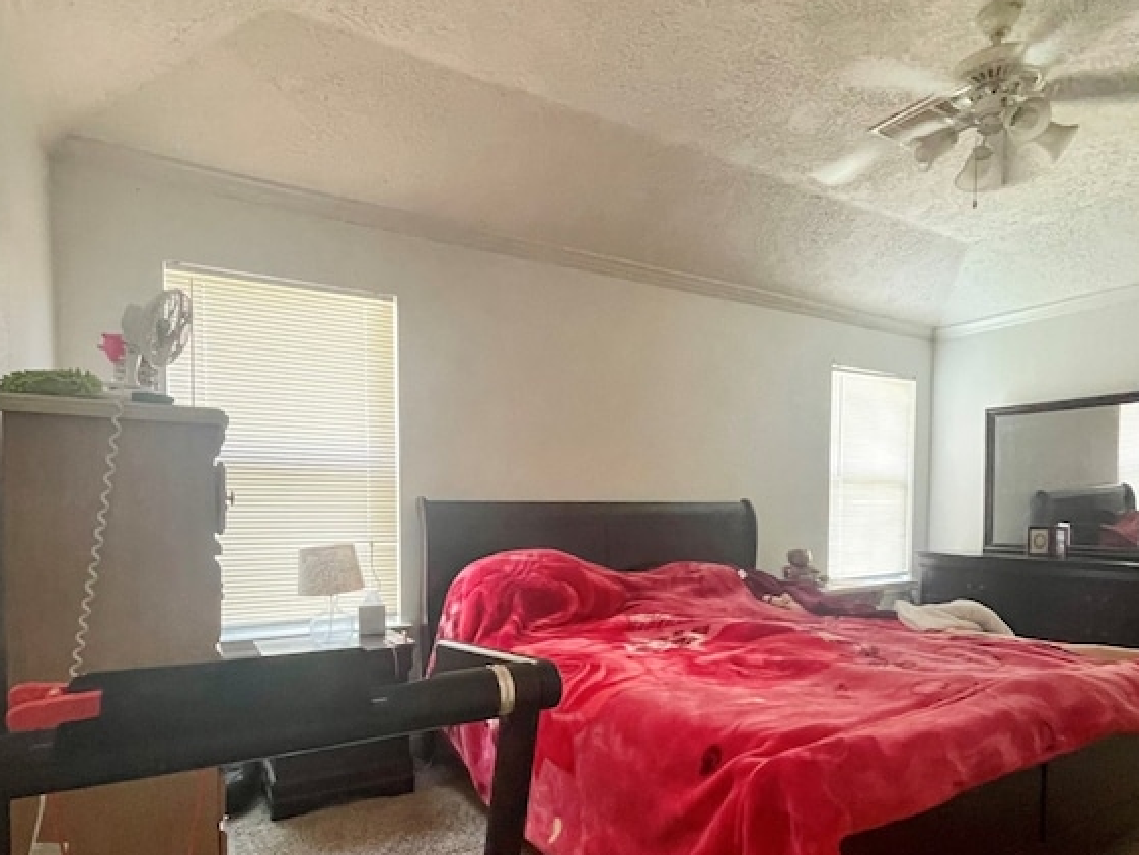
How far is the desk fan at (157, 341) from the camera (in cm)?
203.0
